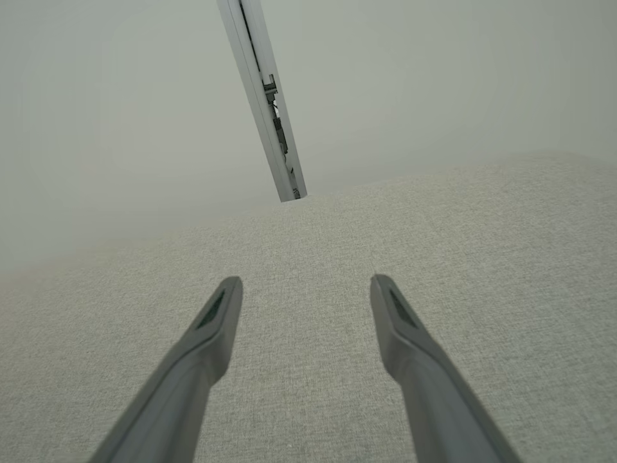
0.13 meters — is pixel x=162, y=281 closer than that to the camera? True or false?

false

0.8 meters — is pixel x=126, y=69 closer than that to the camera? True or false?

true

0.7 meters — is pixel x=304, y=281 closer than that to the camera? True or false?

true

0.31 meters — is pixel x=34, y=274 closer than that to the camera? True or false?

false

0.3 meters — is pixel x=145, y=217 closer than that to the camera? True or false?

false

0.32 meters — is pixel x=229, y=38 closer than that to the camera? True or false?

false

